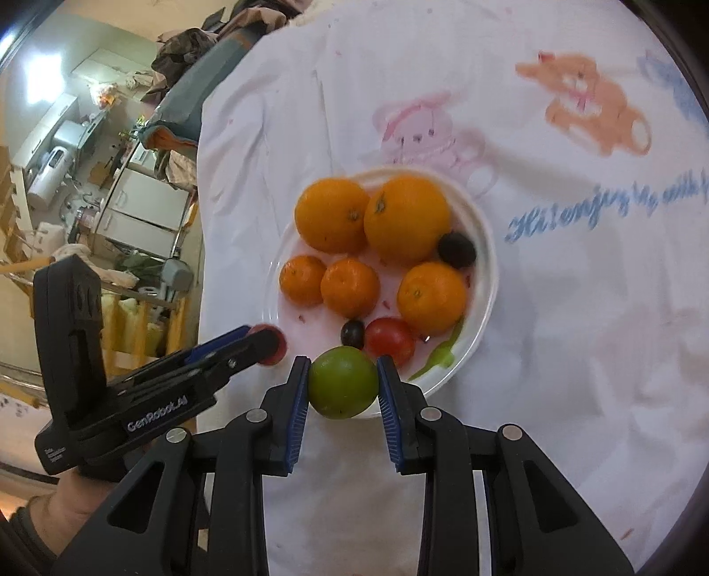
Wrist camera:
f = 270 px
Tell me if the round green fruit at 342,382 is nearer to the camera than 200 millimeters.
Yes
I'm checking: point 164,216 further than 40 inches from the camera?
Yes
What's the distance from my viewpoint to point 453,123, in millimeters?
187 millimeters
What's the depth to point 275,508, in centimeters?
19.3 centimeters
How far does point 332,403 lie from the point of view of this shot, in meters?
0.106 meters
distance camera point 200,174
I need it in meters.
0.374 meters
